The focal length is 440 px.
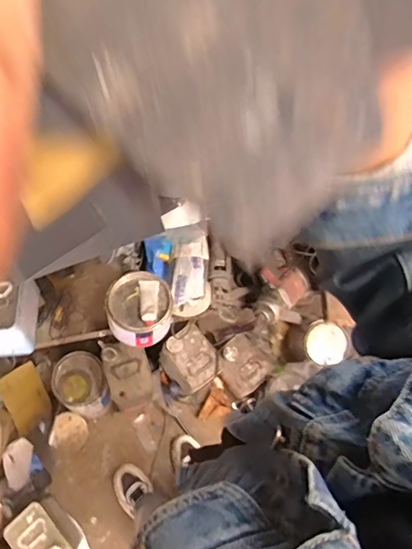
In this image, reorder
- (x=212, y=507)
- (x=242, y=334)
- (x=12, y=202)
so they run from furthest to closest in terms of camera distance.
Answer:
1. (x=242, y=334)
2. (x=212, y=507)
3. (x=12, y=202)

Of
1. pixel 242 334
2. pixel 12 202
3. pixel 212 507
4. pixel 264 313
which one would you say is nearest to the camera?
pixel 12 202

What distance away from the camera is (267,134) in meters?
0.110

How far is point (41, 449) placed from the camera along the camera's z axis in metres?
1.294

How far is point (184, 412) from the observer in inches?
56.69

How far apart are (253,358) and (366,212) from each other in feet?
3.817

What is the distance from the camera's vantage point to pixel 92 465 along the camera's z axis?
54.61 inches

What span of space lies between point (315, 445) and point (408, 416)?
6.0 centimetres

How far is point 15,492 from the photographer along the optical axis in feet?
4.093

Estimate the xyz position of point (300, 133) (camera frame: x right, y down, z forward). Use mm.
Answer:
(23, -35, 110)

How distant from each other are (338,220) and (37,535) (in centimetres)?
112.7

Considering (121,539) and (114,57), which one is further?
(121,539)

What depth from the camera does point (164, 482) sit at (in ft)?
4.497

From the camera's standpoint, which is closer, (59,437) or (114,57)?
(114,57)

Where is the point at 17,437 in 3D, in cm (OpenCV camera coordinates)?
(-59.2, 50.9, 133.7)

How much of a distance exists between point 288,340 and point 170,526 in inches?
52.25

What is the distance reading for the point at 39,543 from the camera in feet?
3.465

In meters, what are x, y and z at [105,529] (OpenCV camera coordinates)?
(-0.299, 0.748, 1.295)

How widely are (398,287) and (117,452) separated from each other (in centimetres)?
124.1

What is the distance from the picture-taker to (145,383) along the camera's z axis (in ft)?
4.068

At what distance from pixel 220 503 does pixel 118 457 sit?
121.3 centimetres

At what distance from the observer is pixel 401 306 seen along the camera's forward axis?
0.349m

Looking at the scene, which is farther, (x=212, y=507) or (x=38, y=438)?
(x=38, y=438)
